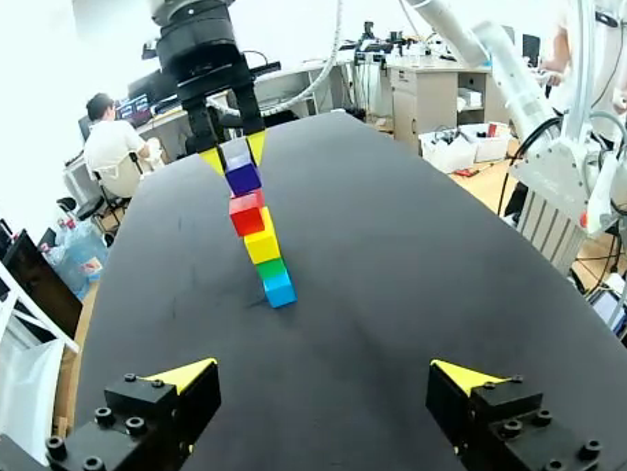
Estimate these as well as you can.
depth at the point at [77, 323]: 1415 millimetres
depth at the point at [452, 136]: 1967 millimetres
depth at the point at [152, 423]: 62 millimetres
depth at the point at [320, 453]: 200 millimetres
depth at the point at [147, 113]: 2175 millimetres
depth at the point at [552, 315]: 246 millimetres
